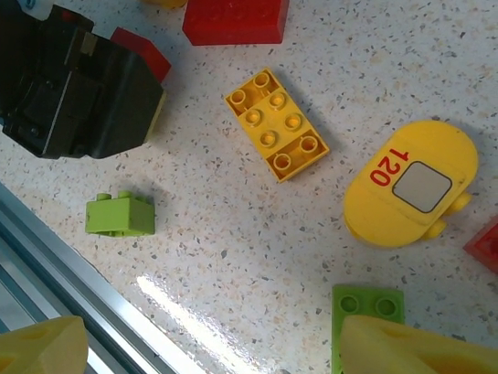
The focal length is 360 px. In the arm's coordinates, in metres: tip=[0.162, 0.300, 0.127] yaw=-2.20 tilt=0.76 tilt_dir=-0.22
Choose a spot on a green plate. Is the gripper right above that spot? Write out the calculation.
Green plate: at (367, 306)
Where the gripper would land: (284, 306)
Gap right in the picture ≈ 0.042 m
Gap up in the picture ≈ 0.001 m
Picture right, in the arm's axes = (cos(yaw), sin(yaw)) = (cos(-2.20), sin(-2.20)) = (-0.589, -0.808)
Picture up, in the arm's axes = (-sin(yaw), cos(yaw)) = (0.808, -0.589)
Move = gap right × picture right + gap up × picture up = 0.042 × (-0.589, -0.808) + 0.001 × (0.808, -0.589) = (-0.024, -0.035) m
Goal = tip + move = (0.162, 0.300) + (-0.024, -0.035) = (0.138, 0.265) m
Length of the move = √((-0.024)² + (-0.035)²) = 0.042 m
Lined up (within 0.02 m)? 0.042 ≥ 0.02, so no
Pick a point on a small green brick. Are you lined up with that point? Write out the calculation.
Small green brick: at (121, 216)
Where the gripper would land: (284, 306)
Gap right in the picture ≈ -0.087 m
Gap up in the picture ≈ 0.052 m
Picture right, in the arm's axes = (cos(yaw), sin(yaw)) = (cos(-2.20), sin(-2.20)) = (-0.589, -0.808)
Picture up, in the arm's axes = (-sin(yaw), cos(yaw)) = (0.808, -0.589)
Move = gap right × picture right + gap up × picture up = -0.087 × (-0.589, -0.808) + 0.052 × (0.808, -0.589) = (0.093, 0.040) m
Goal = tip + move = (0.162, 0.300) + (0.093, 0.040) = (0.255, 0.340) m
Length of the move = √(0.093² + 0.040²) = 0.101 m
Lined up (within 0.02 m)? 0.101 ≥ 0.02, so no
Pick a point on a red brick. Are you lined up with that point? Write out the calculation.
Red brick: at (235, 13)
Where the gripper would land: (284, 306)
Gap right in the picture ≈ -0.016 m
Gap up in the picture ≈ 0.176 m
Picture right, in the arm's axes = (cos(yaw), sin(yaw)) = (cos(-2.20), sin(-2.20)) = (-0.589, -0.808)
Picture up, in the arm's axes = (-sin(yaw), cos(yaw)) = (0.808, -0.589)
Move = gap right × picture right + gap up × picture up = -0.016 × (-0.589, -0.808) + 0.176 × (0.808, -0.589) = (0.152, -0.091) m
Goal = tip + move = (0.162, 0.300) + (0.152, -0.091) = (0.314, 0.209) m
Length of the move = √(0.152² + (-0.091)²) = 0.177 m
Lined up (within 0.02 m)? 0.177 ≥ 0.02, so no
